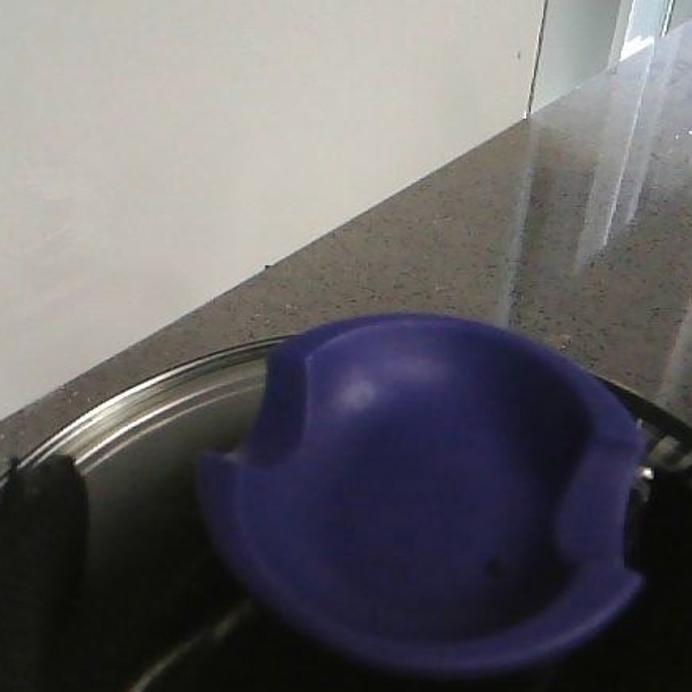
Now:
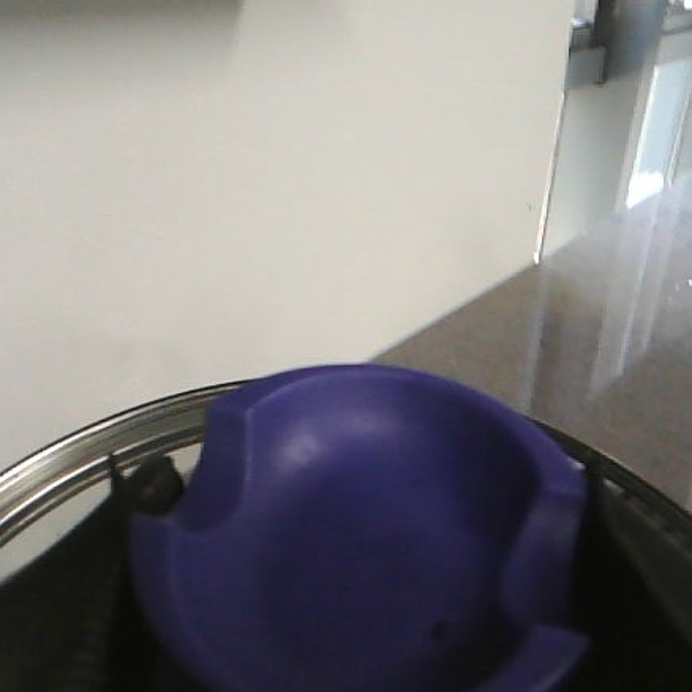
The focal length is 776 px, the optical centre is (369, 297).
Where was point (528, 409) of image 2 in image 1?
[519, 269]
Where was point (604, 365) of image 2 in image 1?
[598, 218]
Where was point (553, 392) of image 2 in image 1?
[546, 247]
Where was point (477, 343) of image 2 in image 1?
[463, 201]
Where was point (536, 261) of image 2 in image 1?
[525, 116]
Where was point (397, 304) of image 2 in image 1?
[374, 160]
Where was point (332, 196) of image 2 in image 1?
[294, 29]
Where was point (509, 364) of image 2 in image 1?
[498, 221]
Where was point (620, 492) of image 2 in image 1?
on the gripper
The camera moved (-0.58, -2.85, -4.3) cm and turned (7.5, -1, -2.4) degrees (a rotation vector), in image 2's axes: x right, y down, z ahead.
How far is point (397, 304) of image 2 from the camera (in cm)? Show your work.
Match in image 1: (374, 160)
Lens distortion: small
Corrected for the turn = (374, 160) rotated by (-7.5, 1, 2.4) degrees = (391, 264)
Disparity in y = 264 - 304 = -40 px
Pixels from centre = 264 - 297 = -33 px
Depth = (focal length * move down - pixels from centre * move ahead) / disparity = (776 * (-2.85) - (-33) * (-4.3)) / (-40) = (-2211.6 - 141.9) / (-40) = -2353.5 / (-40) = 58.8 cm
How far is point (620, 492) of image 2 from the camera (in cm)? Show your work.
Match in image 1: it moves with the camera, so can't triangulate
Depth ≈ 10.2 cm
